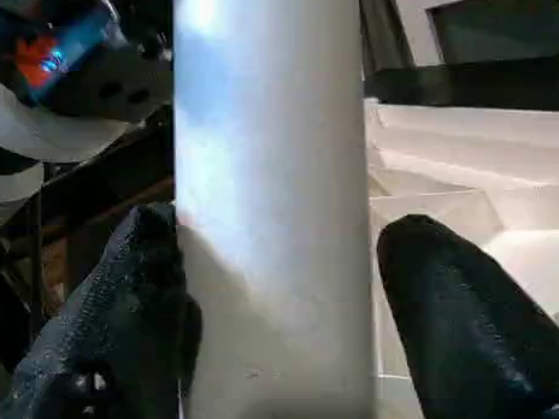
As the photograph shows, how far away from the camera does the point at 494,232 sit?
16.39 inches

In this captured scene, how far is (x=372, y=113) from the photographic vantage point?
2.379 feet

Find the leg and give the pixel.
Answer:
[271, 198]

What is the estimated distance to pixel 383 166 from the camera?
588 millimetres

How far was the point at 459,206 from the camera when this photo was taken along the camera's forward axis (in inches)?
17.16
